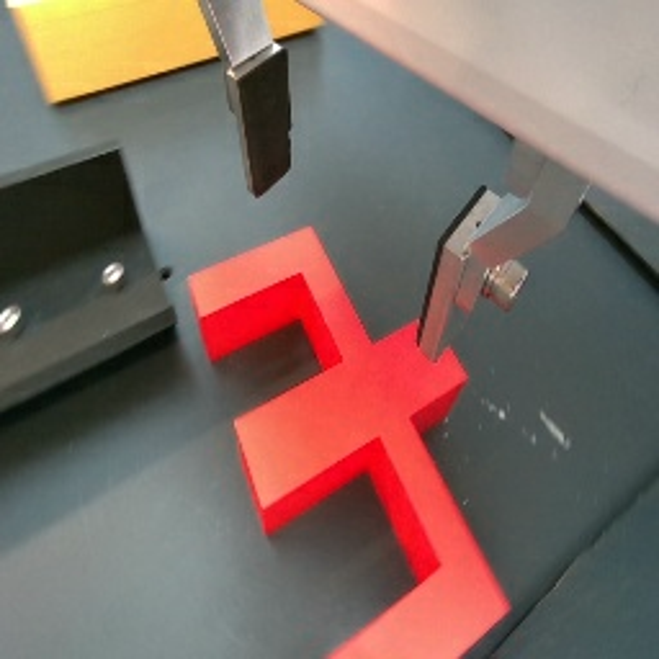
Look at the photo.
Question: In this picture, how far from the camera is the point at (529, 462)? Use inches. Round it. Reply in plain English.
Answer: Along the camera's viewing axis, the point at (529, 462) is 8 inches out.

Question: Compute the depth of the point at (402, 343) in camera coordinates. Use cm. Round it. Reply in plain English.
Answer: Measured from the camera, the point at (402, 343) is 19 centimetres away.

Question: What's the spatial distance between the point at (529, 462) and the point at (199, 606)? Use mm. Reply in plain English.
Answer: The actual distance between the point at (529, 462) and the point at (199, 606) is close to 160 millimetres.

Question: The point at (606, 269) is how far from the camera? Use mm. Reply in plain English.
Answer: The point at (606, 269) is at a depth of 260 millimetres.

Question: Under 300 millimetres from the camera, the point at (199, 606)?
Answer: yes

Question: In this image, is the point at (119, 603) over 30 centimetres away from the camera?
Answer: no

